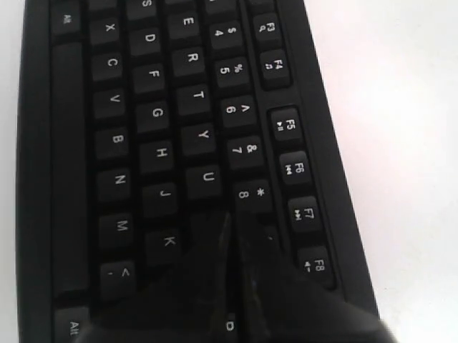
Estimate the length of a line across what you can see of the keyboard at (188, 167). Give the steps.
Actual size ≈ 14.3 cm
Opposite edges: (18, 172), (341, 164)
Apparent size = sqrt((341 - 18)^2 + (172 - 164)^2) = 323 px
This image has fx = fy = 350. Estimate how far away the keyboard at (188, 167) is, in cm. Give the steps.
Depth = focal length * actual size / apparent size = 350 * 14.3 / 323 = 15.5 cm
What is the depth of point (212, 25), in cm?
16.5
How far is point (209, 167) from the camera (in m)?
0.147
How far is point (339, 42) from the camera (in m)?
0.175
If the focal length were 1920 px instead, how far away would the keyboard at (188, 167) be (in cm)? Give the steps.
Depth = focal length * actual size / apparent size = 1920 * 14.3 / 323 = 85.0 cm
